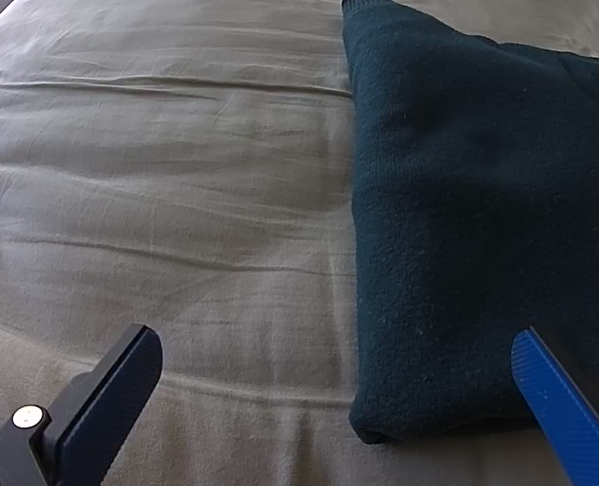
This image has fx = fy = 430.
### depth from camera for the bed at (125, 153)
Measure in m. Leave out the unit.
0.24

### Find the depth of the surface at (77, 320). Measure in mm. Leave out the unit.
179

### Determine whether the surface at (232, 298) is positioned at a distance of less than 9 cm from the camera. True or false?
False

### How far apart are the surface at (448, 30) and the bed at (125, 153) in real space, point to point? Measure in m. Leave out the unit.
0.22

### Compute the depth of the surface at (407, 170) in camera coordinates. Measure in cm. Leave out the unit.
18

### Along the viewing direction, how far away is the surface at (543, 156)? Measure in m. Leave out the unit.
0.19

